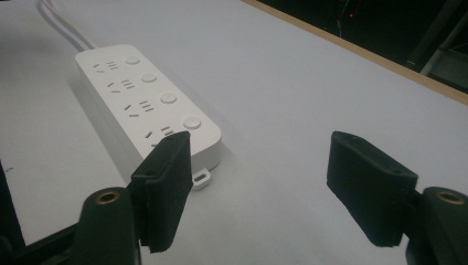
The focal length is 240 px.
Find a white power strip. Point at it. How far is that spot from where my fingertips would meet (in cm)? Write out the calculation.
Where the fingertips would meet: pixel (252, 146), depth ≈ 11.2 cm
White power strip: pixel (147, 110), depth ≈ 21.3 cm
Forward = object depth - fingertip depth = 21.3 - 11.2 = 10.1 cm
Right of the fingertips ≈ -8.6 cm
Down from the fingertips ≈ -2.5 cm
Distance = sqrt(forward^2 + right^2 + down^2) = sqrt(10.1^2 + (-8.6)^2 + (-2.5)^2) = 13.5 cm
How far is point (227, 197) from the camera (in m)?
0.196
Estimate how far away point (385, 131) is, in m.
0.286
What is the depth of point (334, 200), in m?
0.207
